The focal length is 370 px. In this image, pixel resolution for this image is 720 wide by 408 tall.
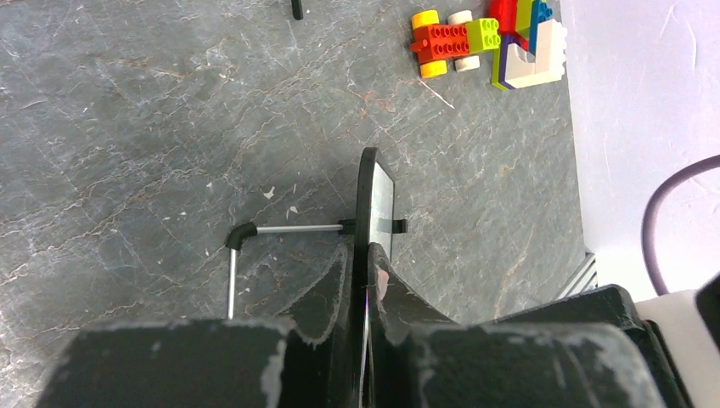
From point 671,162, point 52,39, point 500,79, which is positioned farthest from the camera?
point 671,162

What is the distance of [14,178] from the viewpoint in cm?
19.3

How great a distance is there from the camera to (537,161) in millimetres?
581

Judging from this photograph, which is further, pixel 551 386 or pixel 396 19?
pixel 396 19

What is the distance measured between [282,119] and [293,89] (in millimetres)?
27

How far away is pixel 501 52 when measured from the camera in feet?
1.55

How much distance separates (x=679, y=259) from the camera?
64.7 centimetres

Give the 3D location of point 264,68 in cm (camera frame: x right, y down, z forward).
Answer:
(-7.8, -10.5, 28.0)

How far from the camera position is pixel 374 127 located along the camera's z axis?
0.35 metres

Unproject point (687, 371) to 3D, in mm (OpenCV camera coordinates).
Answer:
(139, 72, 157)

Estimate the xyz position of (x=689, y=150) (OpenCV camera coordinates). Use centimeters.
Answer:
(52.1, -8.9, 58.4)

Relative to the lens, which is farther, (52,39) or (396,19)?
(396,19)

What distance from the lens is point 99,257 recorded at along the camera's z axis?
218 mm

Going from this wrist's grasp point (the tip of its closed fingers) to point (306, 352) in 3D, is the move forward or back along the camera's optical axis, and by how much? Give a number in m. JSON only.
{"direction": "back", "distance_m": 0.106}

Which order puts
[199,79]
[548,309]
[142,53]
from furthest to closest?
[199,79]
[142,53]
[548,309]

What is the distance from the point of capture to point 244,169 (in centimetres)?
27.4

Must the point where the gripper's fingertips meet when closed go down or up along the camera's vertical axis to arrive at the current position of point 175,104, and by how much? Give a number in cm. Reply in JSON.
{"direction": "up", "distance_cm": 8.6}

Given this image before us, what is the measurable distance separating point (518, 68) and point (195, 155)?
15.56 inches

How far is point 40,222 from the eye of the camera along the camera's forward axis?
0.658 feet

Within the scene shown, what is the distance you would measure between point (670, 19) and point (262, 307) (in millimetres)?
699

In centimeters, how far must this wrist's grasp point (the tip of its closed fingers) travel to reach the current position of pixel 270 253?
16.0

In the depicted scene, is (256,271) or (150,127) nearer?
(150,127)

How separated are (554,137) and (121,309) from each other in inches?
25.16

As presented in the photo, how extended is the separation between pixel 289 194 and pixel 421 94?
0.19 m

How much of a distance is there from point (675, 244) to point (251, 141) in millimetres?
743

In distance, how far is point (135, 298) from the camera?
23.2 centimetres

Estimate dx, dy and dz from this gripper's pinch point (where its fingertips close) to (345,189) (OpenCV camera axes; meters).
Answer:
(-0.016, -0.033, 0.187)
